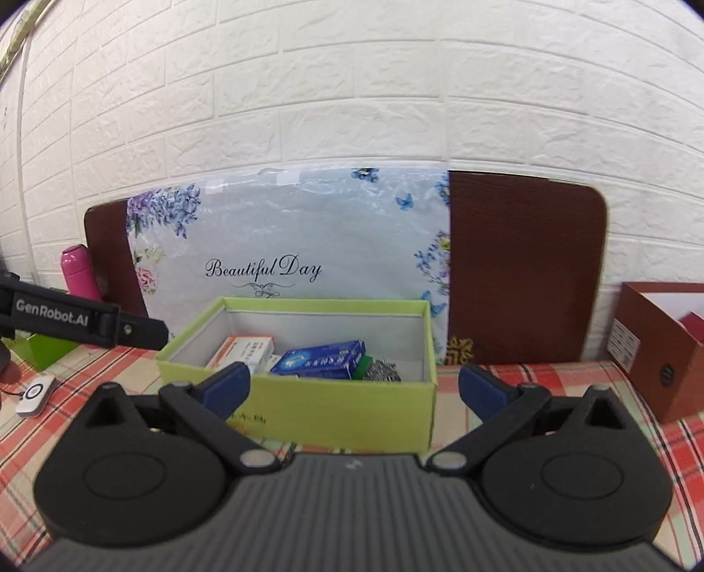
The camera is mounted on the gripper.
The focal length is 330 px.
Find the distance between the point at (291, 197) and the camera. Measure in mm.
Roughly 378 millimetres
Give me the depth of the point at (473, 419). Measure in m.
Roughly 0.310 metres
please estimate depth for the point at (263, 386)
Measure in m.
Roughly 0.269 metres
